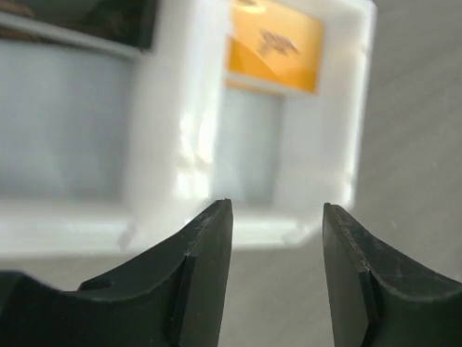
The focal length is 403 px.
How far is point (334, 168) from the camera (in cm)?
28.2
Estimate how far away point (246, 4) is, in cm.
25.3
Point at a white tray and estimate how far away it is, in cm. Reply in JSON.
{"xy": [176, 118], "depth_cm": 19.9}
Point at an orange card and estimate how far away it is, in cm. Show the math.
Position in the image: (274, 39)
Edges: (264, 80), (284, 6)
Span in the image = sqrt((284 - 264)**2 + (80 - 6)**2) = 77 px
Physical span ~ 5.3 cm
Distance from the camera = focal length * physical span / span in the image = 403 * 5.3 / 77 = 27.7 cm
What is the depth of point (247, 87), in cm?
29.4
